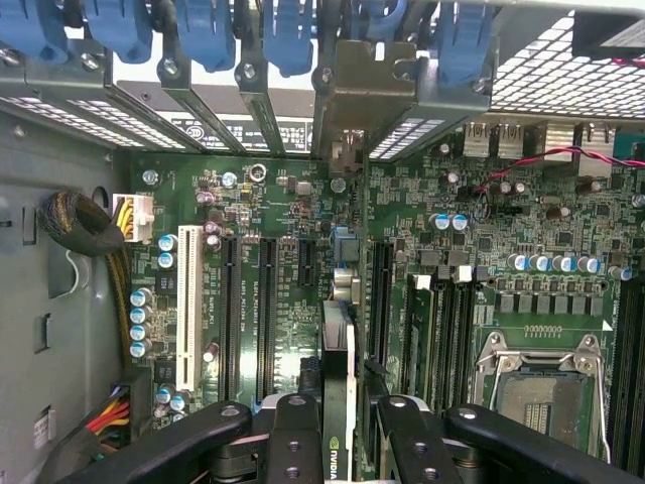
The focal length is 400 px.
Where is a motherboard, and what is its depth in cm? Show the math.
Location: (482, 294)
Endpoints: (133, 274), (619, 307)
Apparent size = sqrt((619 - 133)^2 + (307 - 274)^2) = 487 px
Real size: about 27.3 cm
Depth = focal length * real size / apparent size = 400 * 27.3 / 487 = 22.4 cm
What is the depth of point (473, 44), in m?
0.092
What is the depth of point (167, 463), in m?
0.079
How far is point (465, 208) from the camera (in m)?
0.219
